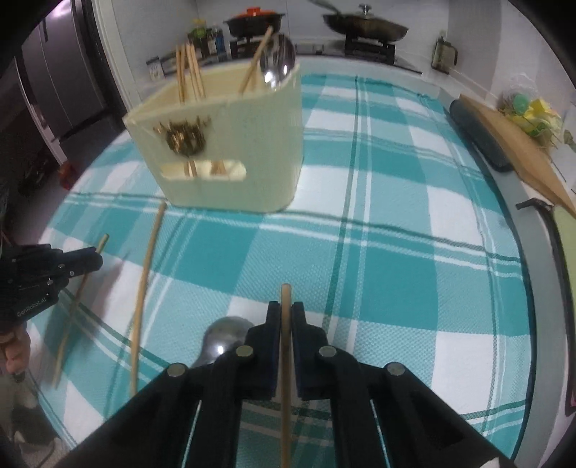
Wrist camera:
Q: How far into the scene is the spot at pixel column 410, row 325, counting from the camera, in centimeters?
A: 15.1 cm, roughly.
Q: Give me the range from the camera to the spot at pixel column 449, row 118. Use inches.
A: Its depth is about 13.8 in.
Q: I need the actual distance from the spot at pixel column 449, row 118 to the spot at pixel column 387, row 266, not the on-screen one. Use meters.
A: ~0.480 m
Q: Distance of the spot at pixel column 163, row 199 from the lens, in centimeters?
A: I'd say 25.0 cm.
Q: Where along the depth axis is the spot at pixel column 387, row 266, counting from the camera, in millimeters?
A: It's roughly 181 mm from the lens.
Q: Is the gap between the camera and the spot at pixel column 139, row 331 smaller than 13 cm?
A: No
